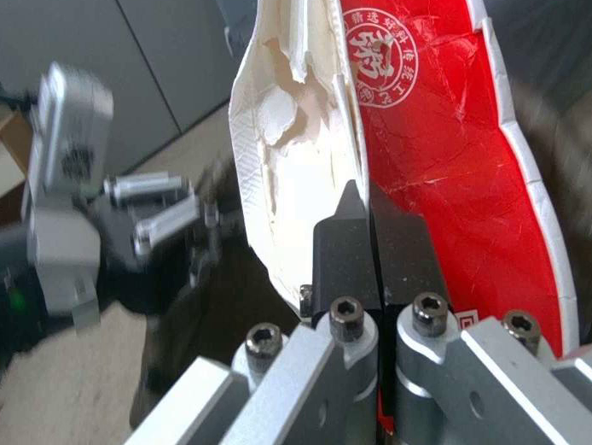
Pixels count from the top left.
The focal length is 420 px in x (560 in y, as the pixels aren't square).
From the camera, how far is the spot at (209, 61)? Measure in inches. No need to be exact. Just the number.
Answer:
77
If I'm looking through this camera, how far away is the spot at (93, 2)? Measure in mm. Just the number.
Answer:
1703
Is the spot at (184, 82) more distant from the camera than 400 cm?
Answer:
Nope.
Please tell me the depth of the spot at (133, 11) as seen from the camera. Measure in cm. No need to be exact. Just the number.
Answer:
177
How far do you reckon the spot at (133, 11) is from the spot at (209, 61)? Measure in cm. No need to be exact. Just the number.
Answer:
35
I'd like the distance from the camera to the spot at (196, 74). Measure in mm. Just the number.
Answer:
1954
